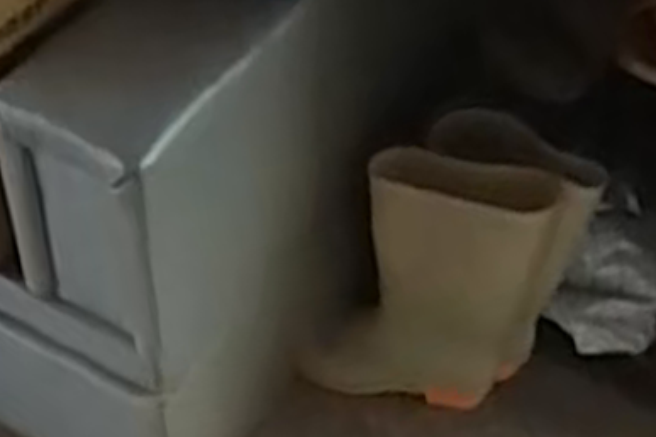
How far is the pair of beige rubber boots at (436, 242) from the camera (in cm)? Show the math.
Opposite edges: (507, 114), (414, 399)
Actual size ≈ 29.2 cm
Size in the image = √((507 − 414)² + (399 − 114)²) = 300 px
Focal length ≈ 1330 px
Distance = focal length × actual size / size in the image = 1330 × 29.2 / 300 = 129.5 cm
